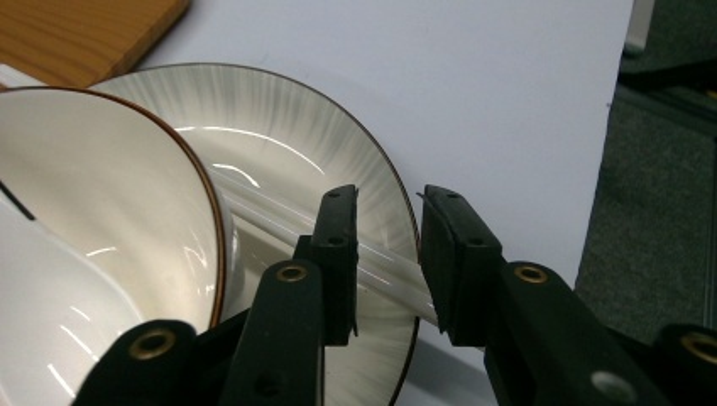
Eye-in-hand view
From where this photo was taken, how far away is the translucent white stick at <381, 264>? Round it. Spell it out.
Twelve centimetres
Between the plate at <279, 127> and pixel <655, 109>, how much farther out is the latter? Round it. Spell it out.
Eighty-five centimetres
Would you say the bowl at <103, 188> is behind pixel <454, 359>, depth-wise, from the camera's view? Reply YES or NO.
NO
Can you tell how far pixel <437, 254> is from the camera? Round it. Spell it out.
Nine centimetres
depth check: pixel <274, 85> vs pixel <413, 220>, which is farther
Pixel <274, 85>
